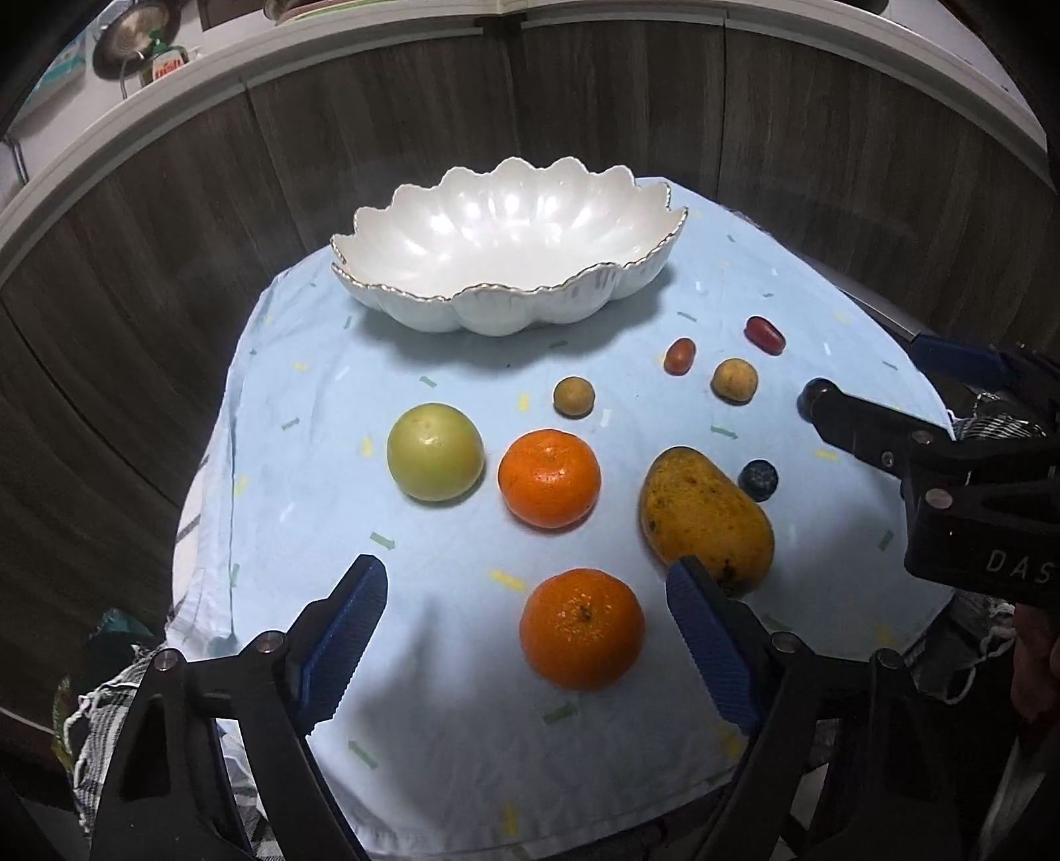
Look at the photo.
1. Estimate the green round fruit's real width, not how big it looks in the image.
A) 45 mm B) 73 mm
A
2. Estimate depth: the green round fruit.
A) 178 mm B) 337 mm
A
